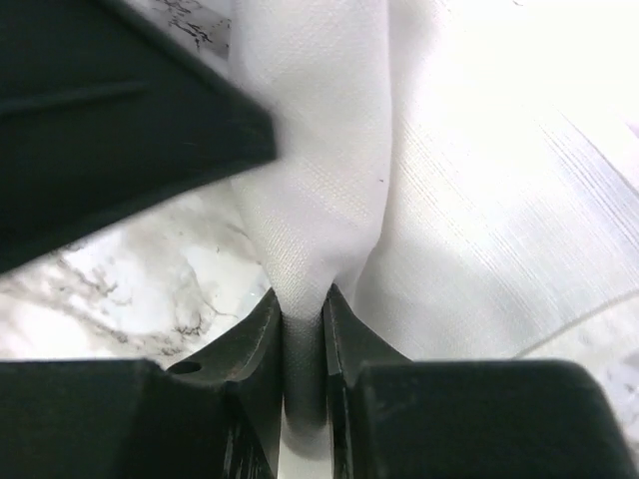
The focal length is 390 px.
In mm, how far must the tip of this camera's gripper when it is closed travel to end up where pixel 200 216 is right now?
60

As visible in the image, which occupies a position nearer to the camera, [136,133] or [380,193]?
[136,133]

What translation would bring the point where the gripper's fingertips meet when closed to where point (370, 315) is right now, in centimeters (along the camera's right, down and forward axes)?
(2.5, 1.0, 0.6)

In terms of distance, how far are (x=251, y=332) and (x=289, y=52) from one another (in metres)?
0.076

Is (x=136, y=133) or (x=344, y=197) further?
(x=344, y=197)

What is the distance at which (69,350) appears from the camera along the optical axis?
230mm

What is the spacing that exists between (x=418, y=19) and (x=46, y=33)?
0.101 m

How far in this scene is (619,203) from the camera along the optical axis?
4.56 inches

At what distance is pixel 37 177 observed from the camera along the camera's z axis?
2.72 inches

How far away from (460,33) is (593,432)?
0.393 feet

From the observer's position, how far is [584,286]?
12.5 cm

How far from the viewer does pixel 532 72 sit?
0.115m

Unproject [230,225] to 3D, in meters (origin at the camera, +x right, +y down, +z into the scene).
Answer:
(-0.039, -0.007, 0.166)

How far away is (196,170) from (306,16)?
5.4 centimetres

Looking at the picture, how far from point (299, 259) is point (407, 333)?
0.058 m

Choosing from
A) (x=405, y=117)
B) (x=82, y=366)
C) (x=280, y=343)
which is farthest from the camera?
(x=405, y=117)

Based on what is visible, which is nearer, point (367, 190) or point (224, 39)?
point (367, 190)

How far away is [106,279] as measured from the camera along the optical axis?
202 millimetres

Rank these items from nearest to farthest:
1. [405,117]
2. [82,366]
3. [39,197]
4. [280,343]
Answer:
[82,366] < [39,197] < [280,343] < [405,117]

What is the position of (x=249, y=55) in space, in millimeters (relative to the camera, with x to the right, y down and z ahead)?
(-21, -54, 113)

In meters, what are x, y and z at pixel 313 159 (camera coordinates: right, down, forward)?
(-0.003, -0.025, 0.117)

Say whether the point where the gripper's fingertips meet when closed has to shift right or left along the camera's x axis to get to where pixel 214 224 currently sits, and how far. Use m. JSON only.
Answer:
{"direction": "left", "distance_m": 0.040}

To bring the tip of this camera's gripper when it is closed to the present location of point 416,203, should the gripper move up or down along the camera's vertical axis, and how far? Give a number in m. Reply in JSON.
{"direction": "up", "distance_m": 0.033}

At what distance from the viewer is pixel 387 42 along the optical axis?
4.65 inches

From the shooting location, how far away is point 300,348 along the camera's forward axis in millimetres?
124

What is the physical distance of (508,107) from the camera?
11.9cm
